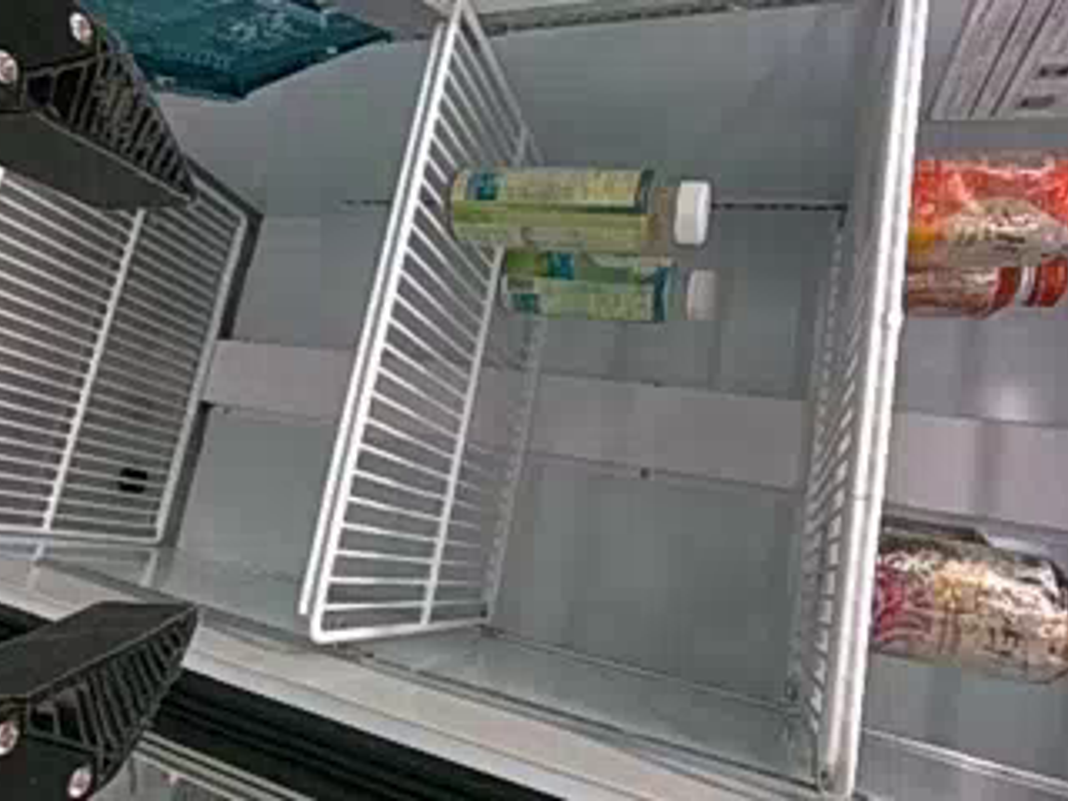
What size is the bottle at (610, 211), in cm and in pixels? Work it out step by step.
Physical size ≈ 17.4 cm
Edge pixels: (451, 205), (708, 216)
Size in the image = √((708 − 451)² + (216 − 205)²) = 257 px
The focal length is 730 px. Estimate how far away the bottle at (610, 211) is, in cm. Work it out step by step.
Depth = focal length × physical size ÷ size in the image = 730 × 17.4 ÷ 257 = 49.4 cm
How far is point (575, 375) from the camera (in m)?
0.780
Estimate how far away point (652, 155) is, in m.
0.673
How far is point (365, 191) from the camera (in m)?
0.876
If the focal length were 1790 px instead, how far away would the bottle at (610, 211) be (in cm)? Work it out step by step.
Depth = focal length × physical size ÷ size in the image = 1790 × 17.4 ÷ 257 = 121.2 cm
